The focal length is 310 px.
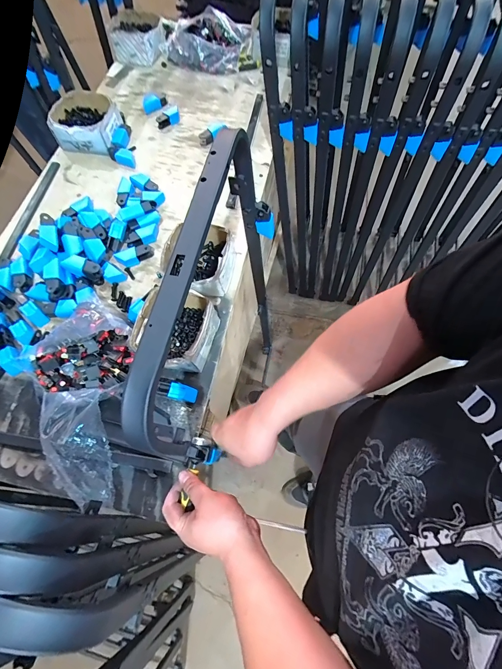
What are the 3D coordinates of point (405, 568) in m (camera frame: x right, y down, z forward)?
(0.115, 0.175, 0.229)

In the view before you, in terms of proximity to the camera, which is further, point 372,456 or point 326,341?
point 326,341

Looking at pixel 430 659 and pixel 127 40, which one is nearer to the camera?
pixel 430 659

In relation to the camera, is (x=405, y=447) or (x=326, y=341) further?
(x=326, y=341)

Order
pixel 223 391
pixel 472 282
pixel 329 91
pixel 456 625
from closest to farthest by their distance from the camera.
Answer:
pixel 456 625, pixel 472 282, pixel 329 91, pixel 223 391

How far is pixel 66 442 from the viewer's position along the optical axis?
51.8 centimetres

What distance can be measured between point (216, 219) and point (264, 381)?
0.79 meters

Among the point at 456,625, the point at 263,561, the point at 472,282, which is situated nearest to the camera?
the point at 456,625

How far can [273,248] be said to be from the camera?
62.99 inches

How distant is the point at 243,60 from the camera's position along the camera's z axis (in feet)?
4.00

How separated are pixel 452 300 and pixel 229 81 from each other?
1.29 metres

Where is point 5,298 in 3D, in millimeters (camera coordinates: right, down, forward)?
(-549, -80, 685)

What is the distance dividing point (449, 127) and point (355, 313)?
2.200 feet

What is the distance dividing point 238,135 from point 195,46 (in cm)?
113.1

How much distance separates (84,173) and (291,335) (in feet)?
3.45

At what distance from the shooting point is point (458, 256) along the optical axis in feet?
0.97

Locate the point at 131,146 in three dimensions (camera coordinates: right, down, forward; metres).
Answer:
(-0.372, -0.583, 0.951)

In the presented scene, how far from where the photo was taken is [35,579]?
269mm

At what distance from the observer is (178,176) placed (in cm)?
89.7

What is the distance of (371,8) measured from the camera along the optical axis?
75.1 centimetres

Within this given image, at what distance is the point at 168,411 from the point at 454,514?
1.625ft

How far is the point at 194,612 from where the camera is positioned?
1.16 m

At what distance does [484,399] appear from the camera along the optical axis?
0.21 m
